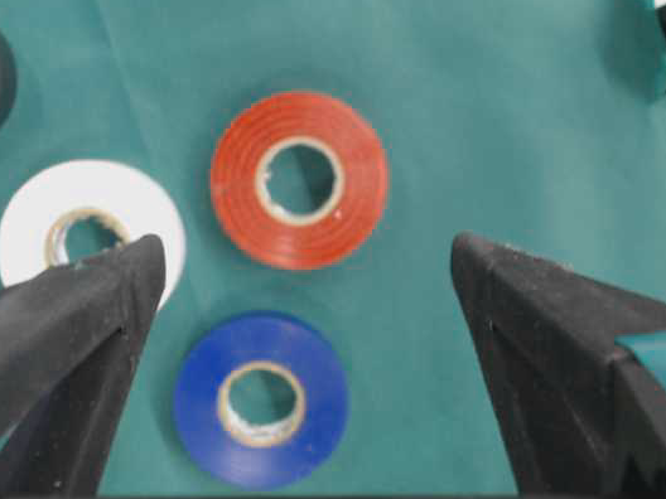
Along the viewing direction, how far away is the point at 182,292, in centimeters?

Roughly 36.0cm.

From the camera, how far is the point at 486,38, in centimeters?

Roughly 35.4cm.

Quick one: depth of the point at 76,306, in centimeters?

Roughly 11.6cm.

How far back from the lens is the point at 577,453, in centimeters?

Roughly 13.1cm.

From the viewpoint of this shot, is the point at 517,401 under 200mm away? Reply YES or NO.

YES.

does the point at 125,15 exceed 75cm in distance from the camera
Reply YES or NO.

NO.

